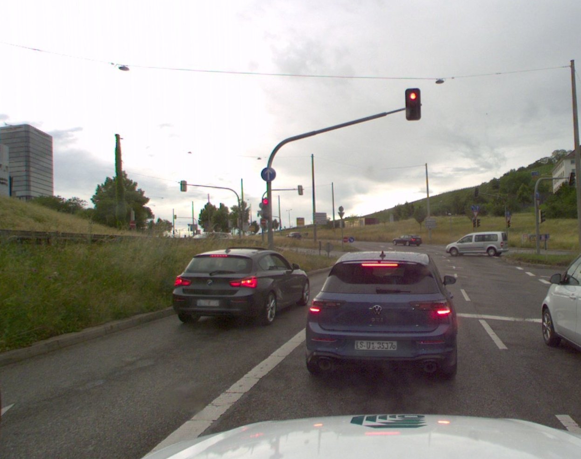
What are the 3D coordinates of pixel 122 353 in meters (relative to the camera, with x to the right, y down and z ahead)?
(-2.23, 1.70, 6.83)

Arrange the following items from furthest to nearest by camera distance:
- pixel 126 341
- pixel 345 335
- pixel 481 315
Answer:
pixel 481 315, pixel 126 341, pixel 345 335

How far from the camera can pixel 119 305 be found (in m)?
9.45

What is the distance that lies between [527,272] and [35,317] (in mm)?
18996

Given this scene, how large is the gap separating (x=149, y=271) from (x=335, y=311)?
747 centimetres

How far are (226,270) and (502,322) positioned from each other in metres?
5.32

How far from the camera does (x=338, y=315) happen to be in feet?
15.6

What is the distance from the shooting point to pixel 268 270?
921cm

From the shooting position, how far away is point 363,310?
15.5 ft

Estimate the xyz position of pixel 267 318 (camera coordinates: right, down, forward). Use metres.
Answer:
(-0.36, 1.66, 8.74)

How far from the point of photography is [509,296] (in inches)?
478

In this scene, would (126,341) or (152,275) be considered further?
(152,275)

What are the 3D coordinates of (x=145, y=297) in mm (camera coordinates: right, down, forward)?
(-2893, 1413, 10249)

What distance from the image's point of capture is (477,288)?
14424mm

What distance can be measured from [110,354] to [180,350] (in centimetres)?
88

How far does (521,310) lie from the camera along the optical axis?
31.8 feet

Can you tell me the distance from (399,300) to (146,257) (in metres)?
8.42

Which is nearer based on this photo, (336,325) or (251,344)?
(336,325)

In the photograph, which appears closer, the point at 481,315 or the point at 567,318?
the point at 567,318

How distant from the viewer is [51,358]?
678cm

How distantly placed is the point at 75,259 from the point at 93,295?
3.28ft

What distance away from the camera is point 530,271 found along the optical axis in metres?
20.0

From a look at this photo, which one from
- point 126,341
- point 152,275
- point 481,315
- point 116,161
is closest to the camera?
point 126,341
